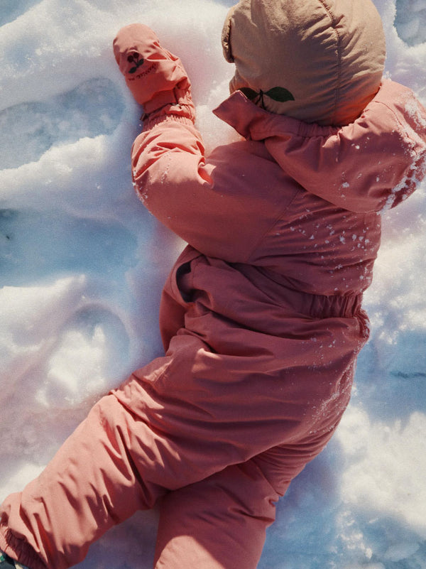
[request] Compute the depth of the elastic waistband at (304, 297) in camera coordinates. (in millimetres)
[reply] roughly 977 mm
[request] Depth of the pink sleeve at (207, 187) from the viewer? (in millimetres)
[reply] roughly 942 mm
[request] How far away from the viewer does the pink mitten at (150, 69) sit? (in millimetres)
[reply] roughly 1065 mm
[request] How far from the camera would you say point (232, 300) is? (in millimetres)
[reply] roughly 972 mm
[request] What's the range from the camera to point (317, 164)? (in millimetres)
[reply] roughly 867 mm
